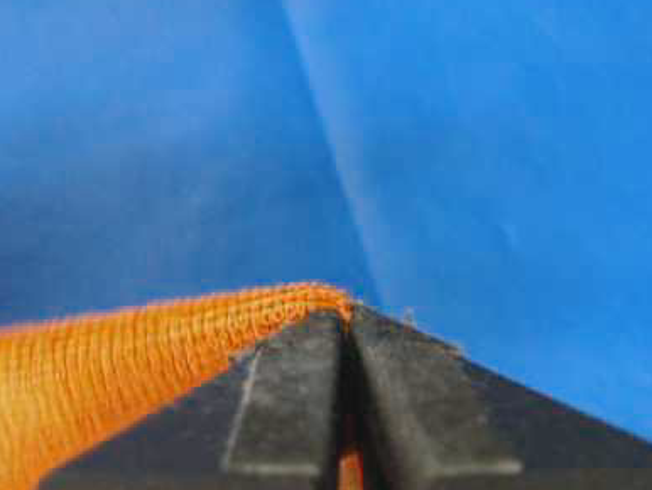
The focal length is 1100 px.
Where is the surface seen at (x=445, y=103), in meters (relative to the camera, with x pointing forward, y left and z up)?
(0.316, -0.034, 0.040)

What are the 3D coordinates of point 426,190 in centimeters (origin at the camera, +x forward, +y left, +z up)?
(30.6, -2.8, 1.5)

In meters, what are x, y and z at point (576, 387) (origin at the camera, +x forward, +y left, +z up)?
(0.290, -0.066, -0.038)

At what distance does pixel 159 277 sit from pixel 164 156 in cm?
3.5

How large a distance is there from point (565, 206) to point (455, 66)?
0.052 m

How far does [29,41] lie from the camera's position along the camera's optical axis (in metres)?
0.308

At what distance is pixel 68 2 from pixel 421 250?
0.122m

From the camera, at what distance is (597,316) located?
0.977 feet

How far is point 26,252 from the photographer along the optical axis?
28.5 centimetres

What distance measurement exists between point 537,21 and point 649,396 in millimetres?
116

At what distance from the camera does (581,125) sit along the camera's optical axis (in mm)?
319

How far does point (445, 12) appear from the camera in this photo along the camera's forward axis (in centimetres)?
32.7

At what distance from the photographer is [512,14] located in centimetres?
33.0

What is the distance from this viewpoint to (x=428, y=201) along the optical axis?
0.999 feet

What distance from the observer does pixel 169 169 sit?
299 millimetres

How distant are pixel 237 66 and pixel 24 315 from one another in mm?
92

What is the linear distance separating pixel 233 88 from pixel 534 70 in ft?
0.288

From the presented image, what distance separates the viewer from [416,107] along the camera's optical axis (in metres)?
0.315
